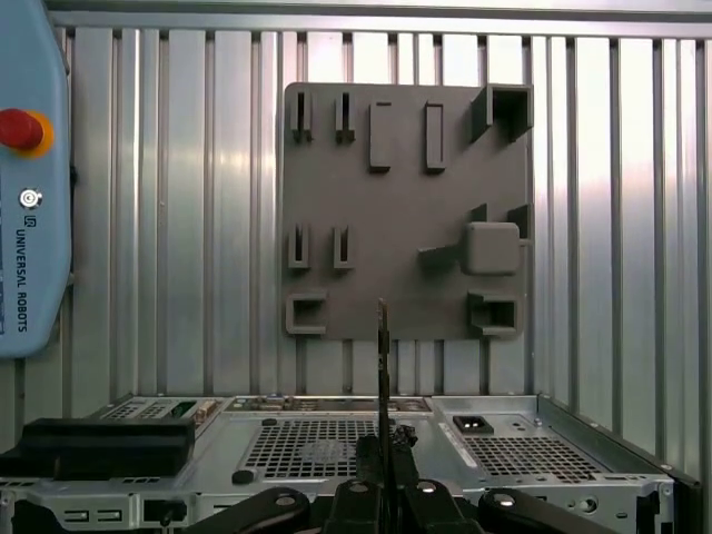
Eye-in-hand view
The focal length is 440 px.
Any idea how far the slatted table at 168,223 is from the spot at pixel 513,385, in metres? 0.326 meters
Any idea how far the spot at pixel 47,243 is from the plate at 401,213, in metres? 0.280 meters
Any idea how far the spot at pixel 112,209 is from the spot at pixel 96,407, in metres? 0.167 meters
